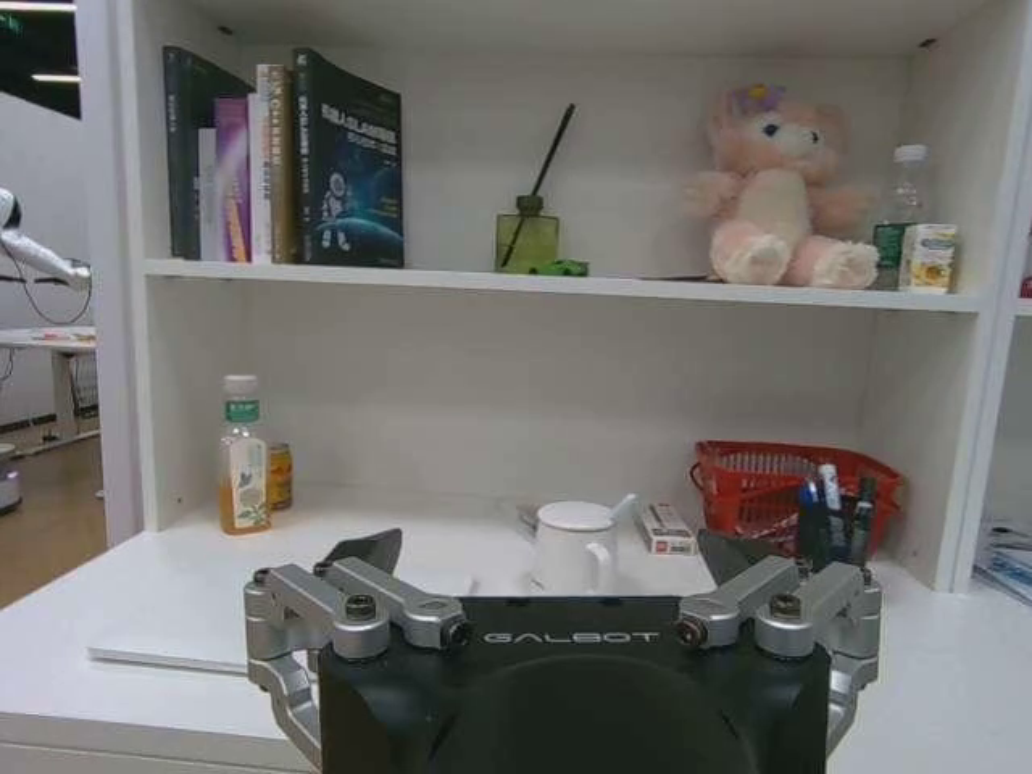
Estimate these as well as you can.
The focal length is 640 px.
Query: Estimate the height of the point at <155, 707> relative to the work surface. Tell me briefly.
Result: It's 0.00 meters up.
